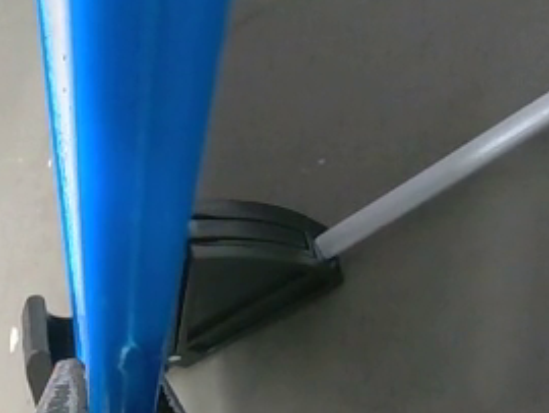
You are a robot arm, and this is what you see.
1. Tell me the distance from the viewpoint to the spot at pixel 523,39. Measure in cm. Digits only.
14.6
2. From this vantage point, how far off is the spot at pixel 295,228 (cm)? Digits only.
15.8
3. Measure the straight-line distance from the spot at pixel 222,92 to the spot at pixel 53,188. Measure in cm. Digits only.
6.5
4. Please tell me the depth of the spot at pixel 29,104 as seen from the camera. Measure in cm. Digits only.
24.1
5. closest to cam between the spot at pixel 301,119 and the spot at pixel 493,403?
spot at pixel 493,403
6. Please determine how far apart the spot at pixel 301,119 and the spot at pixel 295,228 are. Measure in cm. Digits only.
2.6
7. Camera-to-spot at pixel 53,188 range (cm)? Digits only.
22.3
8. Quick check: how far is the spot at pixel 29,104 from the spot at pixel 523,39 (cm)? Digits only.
15.1
